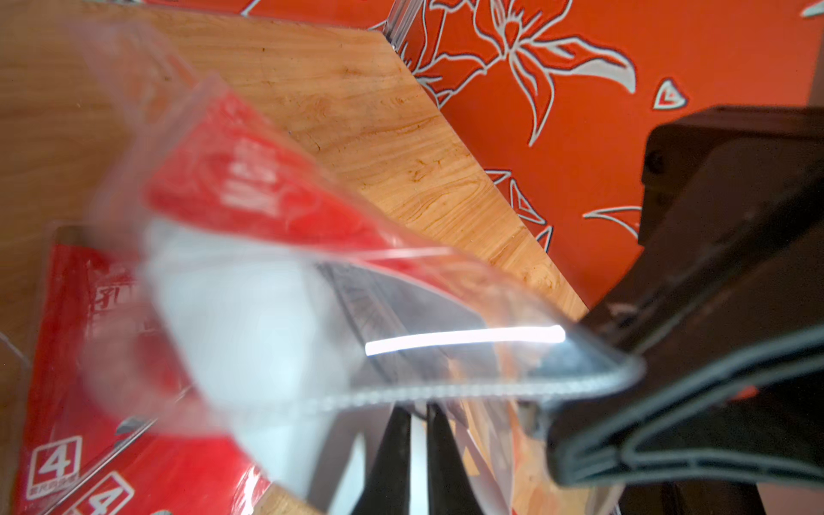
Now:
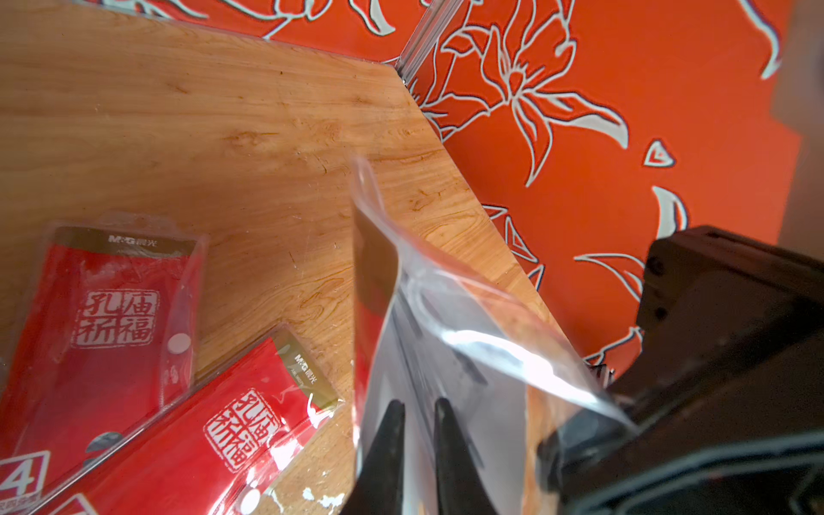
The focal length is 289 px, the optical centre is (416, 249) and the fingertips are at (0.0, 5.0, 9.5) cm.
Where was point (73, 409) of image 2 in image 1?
[98, 397]
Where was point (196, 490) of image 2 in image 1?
[221, 466]
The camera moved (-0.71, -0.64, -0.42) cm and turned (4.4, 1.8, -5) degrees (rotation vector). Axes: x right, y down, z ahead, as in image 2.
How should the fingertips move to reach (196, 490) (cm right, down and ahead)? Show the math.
Match in image 1: (221, 466)
Lens distortion: small, but non-square pixels can throw off triangulation
Estimated depth ≈ 17.2 cm
Right of the camera ≈ -13.1 cm
Down from the camera ≈ 13.5 cm
Offset = (right, down, depth) − fingertips = (-13.1, 13.5, 17.2) − (0.0, 5.0, 9.5) = (-13.1, 8.5, 7.7) cm
Would closing now pinch that exact spot? no
